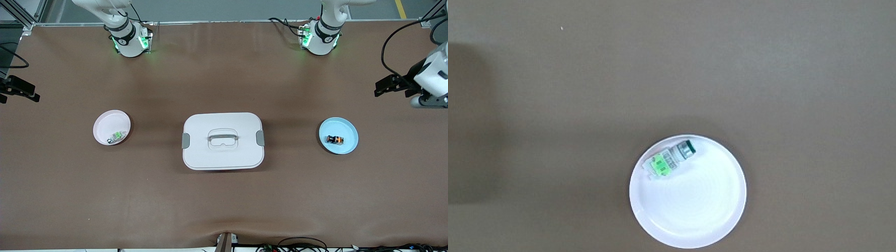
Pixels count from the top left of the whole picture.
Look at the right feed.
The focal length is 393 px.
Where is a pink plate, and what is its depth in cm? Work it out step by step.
Pixel: (707, 220)
Edges: (629, 191), (746, 191)
Size in pixels = 746 − 629 = 117 px
Physical size ≈ 18.6 cm
Depth = focal length × physical size ÷ size in pixels = 393 × 18.6 ÷ 117 = 62.5 cm
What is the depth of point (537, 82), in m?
0.610
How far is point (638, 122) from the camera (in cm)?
61.8
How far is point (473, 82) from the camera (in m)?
0.611
